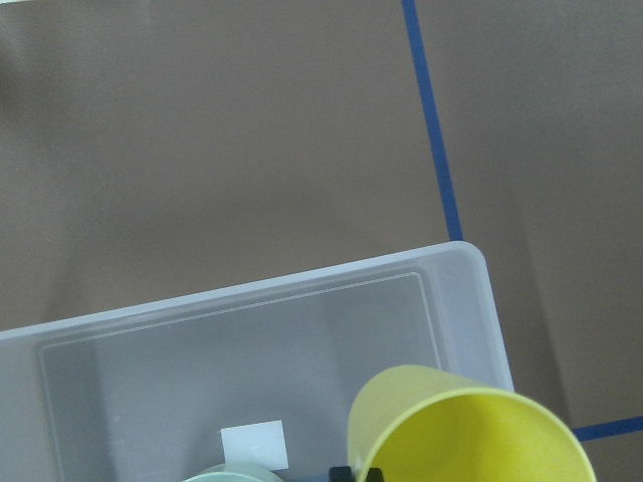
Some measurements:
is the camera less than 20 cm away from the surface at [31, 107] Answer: No.
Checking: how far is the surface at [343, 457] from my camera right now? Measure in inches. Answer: Approx. 13.3 in.
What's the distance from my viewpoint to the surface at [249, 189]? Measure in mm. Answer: Approx. 352 mm.
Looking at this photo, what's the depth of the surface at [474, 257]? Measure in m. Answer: Approx. 0.245 m.
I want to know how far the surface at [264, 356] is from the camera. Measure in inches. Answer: Approx. 13.5 in.
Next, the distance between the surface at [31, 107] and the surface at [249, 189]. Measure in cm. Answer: Approx. 18.0 cm.
